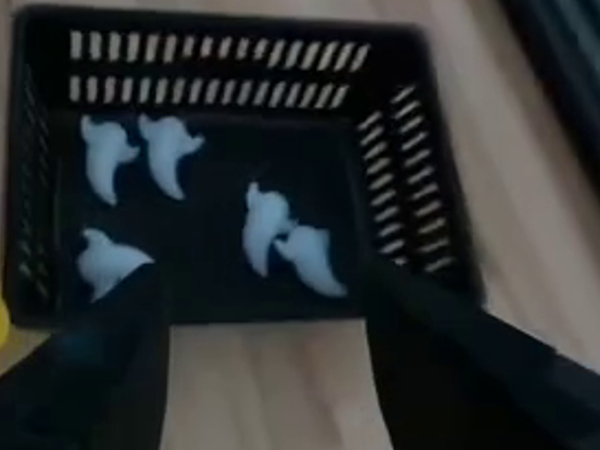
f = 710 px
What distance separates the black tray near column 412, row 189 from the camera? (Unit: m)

0.278 m

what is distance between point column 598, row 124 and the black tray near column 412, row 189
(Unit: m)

0.113 m

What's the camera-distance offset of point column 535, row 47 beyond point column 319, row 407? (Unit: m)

0.079 m

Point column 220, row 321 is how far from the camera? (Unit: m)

0.240 m

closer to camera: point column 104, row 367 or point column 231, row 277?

point column 104, row 367

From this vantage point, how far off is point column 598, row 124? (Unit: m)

0.338 m

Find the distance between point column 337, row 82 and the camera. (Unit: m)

0.290 m

